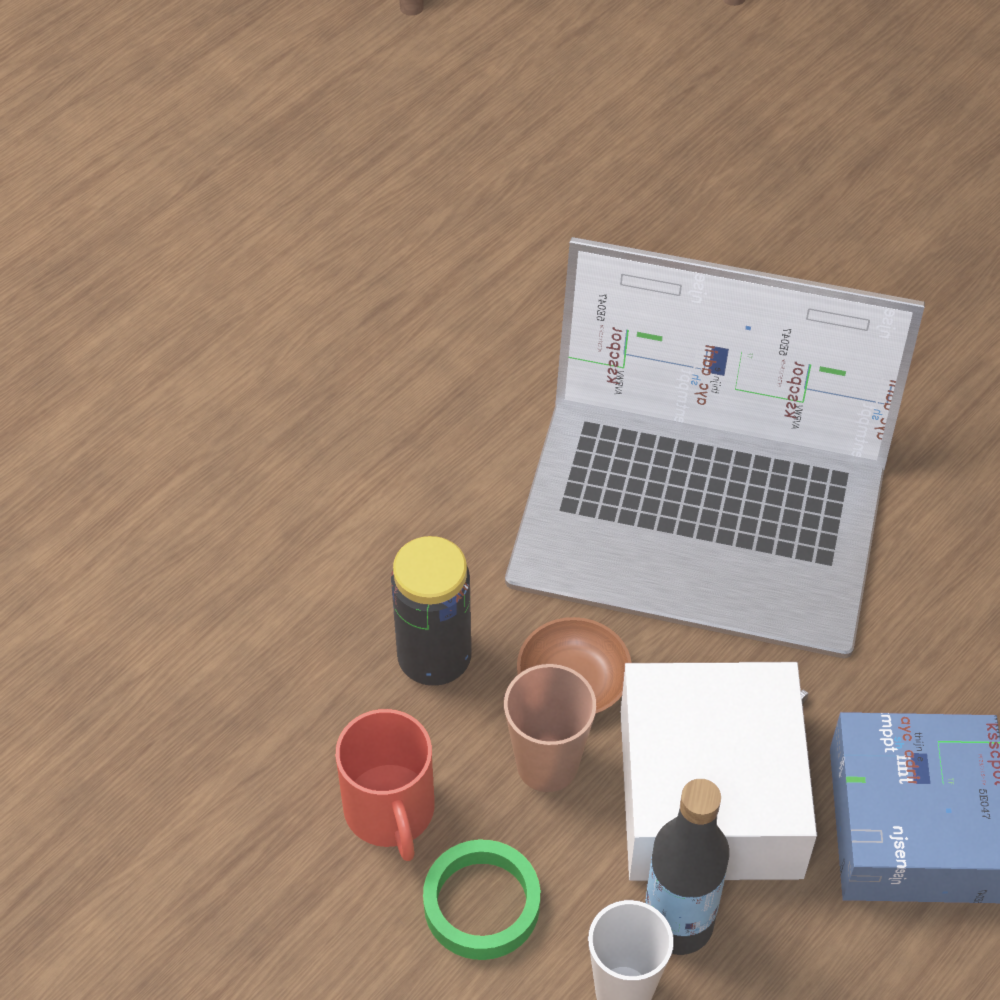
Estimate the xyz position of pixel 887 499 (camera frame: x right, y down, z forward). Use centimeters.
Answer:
(37.6, 0.0, 193.3)

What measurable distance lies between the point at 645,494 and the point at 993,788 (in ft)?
1.453

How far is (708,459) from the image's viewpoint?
6.384ft

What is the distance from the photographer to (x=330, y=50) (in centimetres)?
229.9

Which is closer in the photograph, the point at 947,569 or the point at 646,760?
the point at 646,760

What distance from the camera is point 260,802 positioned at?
5.723ft

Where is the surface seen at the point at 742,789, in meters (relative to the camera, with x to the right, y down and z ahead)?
(0.202, 0.241, 1.657)

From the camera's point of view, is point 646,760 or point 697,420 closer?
point 646,760

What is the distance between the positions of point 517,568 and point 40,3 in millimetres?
978

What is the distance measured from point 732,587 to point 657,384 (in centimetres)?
21.8

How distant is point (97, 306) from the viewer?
2.074 meters

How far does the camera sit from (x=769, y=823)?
1639 millimetres

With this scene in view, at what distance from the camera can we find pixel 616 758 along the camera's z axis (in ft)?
5.806

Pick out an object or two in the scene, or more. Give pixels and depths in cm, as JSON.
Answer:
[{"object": "box", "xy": [917, 806], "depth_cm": 166.8}, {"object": "jar", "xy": [432, 610], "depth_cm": 170.2}]

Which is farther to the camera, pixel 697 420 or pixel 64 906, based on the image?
pixel 697 420

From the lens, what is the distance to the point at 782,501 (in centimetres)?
191.6

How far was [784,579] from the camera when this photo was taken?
1.865 m

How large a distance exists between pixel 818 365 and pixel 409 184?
546 millimetres
